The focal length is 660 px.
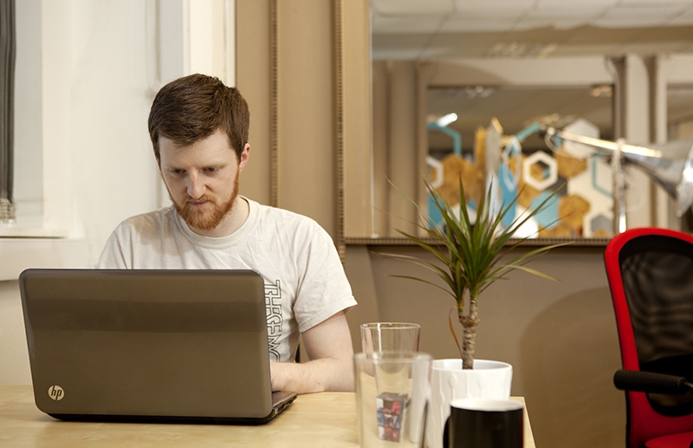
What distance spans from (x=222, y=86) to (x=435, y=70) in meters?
3.56

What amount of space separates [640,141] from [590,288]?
2931mm

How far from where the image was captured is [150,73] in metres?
2.17

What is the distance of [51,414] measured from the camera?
940mm

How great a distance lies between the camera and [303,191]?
232 cm

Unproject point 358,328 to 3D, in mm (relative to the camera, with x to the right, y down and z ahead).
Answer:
(39, 352, 2209)

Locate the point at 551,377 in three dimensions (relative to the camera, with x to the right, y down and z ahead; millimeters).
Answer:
(657, 492, 2109)

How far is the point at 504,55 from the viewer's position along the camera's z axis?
219 inches

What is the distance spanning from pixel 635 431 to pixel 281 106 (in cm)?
150

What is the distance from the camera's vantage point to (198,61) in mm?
2154

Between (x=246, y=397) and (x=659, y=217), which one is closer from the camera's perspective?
(x=246, y=397)

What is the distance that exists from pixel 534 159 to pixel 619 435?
11.6ft

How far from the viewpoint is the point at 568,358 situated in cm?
211

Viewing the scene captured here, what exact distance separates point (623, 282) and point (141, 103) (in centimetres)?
156

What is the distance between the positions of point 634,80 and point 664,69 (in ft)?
0.78

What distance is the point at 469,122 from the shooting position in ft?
19.9

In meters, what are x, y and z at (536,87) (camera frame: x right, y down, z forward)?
(1.45, -1.04, 5.01)

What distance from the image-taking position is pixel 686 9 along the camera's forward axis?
4.64 meters

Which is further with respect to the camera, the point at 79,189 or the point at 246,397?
the point at 79,189

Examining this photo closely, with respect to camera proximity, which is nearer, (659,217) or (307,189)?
(307,189)

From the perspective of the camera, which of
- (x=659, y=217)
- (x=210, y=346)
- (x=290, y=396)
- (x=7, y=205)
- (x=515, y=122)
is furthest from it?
(x=515, y=122)

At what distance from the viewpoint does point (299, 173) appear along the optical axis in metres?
2.32

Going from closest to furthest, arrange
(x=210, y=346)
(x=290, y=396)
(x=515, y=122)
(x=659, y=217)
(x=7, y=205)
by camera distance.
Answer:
(x=210, y=346), (x=290, y=396), (x=7, y=205), (x=659, y=217), (x=515, y=122)
